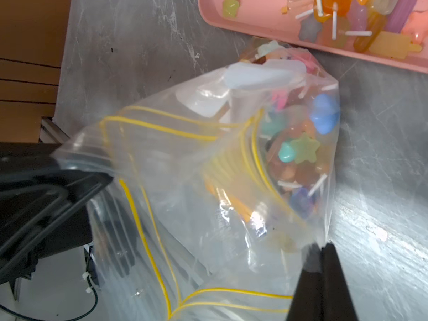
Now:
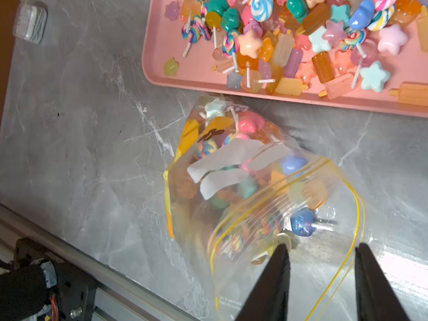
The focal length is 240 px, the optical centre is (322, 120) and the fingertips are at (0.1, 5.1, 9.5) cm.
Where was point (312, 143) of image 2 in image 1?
[411, 130]
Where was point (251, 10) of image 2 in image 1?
out of view
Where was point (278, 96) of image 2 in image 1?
[371, 56]
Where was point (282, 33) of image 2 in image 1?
out of view
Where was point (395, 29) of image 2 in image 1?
out of view
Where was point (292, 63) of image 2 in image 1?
[400, 11]
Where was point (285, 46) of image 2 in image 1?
out of view
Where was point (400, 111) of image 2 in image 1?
out of view
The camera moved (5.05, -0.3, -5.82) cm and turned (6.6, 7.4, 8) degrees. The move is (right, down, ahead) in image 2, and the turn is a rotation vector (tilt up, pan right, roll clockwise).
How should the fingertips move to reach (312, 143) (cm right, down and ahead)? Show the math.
Same point in image 1: (411, 130)
Lens distortion: small
Without the rotation = (411, 130) rotated by (-6.6, -7.4, -8) degrees = (380, 147)
Disparity in x = 380 - 312 = 68 px
Pixels from centre = 380 - 322 = 58 px
Depth = (focal length · move right - pixels from centre · move ahead) / disparity = (240 · 5.05 - 58 · (-5.82)) / 68 = (1212 - (-337.56)) / 68 = 1549.56 / 68 = 22.8 cm
Right of the camera = (x - centre x) · depth / focal length = (312 - 322) · 22.8 / 240 = -0.9 cm
Down from the camera = (y - centre y) · depth / focal length = (143 - 120) · 22.8 / 240 = 2.2 cm
Offset = (right, down, depth) - fingertips = (-0.9, 2.2, 22.8) - (0.1, 5.1, 9.5) = (-1.0, -2.9, 13.3) cm
Between the fingers? no
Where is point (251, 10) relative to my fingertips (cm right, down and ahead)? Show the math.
Same point in image 1: out of view, so can't triangulate
Depth by eye ≈ 23.8 cm
Right of the camera ≈ -7.0 cm
Down from the camera ≈ -10.2 cm
Offset = (right, down, depth) - fingertips = (-7.0, -10.2, 23.8) - (0.1, 5.1, 9.5) = (-7.1, -15.3, 14.3) cm
Between the fingers? no
